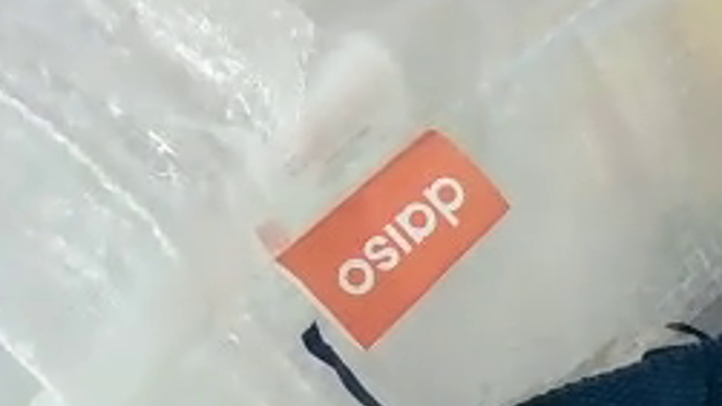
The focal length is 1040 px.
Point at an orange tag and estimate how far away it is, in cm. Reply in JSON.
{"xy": [427, 208], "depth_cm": 11.6}
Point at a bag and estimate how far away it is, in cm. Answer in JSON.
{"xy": [562, 10], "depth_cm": 12.8}
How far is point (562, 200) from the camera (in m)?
0.13
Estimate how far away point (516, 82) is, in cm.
12.3
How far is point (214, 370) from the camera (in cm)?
10.4
